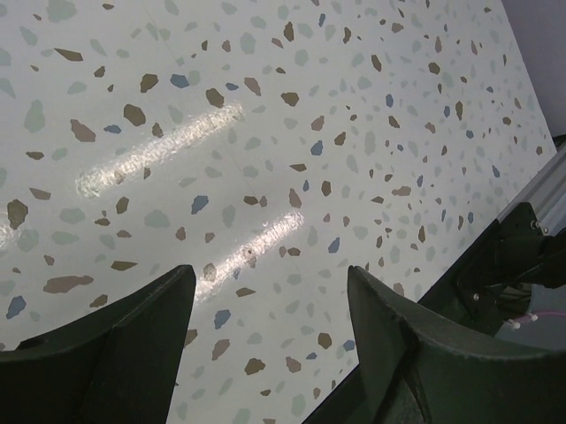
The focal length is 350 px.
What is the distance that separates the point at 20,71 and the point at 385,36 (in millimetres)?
364

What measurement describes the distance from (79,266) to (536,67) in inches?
27.97

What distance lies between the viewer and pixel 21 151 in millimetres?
243

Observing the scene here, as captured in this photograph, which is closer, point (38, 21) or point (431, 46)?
point (38, 21)

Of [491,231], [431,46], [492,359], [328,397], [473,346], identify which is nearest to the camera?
[492,359]

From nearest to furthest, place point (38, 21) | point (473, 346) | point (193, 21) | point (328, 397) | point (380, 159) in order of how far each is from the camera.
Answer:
point (473, 346)
point (38, 21)
point (193, 21)
point (328, 397)
point (380, 159)

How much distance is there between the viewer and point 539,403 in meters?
0.043

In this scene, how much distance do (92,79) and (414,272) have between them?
379 millimetres

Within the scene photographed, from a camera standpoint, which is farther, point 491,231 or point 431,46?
point 491,231

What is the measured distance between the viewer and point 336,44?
0.373 meters

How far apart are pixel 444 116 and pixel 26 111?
0.446 m

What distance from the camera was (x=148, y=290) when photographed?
11.0 centimetres

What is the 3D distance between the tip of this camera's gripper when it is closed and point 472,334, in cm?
8.6

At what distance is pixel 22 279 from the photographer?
24.0 cm

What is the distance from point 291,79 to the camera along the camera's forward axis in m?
0.346

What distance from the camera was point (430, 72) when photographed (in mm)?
439

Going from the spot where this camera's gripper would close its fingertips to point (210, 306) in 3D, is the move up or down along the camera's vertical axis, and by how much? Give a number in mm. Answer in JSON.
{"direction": "down", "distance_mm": 56}

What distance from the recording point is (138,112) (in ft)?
0.916

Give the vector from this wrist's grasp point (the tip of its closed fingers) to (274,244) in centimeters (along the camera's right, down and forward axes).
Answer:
(-0.5, 0.4, 18.2)

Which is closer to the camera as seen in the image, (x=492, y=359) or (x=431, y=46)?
(x=492, y=359)

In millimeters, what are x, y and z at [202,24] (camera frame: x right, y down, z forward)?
(-77, -171, 306)

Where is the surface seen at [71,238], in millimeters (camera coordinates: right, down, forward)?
(-162, 17, 255)

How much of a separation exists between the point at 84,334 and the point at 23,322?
221 millimetres

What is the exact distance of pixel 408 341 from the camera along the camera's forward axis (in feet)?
0.253

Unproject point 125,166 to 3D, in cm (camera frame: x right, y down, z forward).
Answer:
(-13.0, -3.9, 27.3)

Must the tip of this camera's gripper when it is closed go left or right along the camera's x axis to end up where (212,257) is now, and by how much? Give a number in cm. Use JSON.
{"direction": "left", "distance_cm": 5.9}
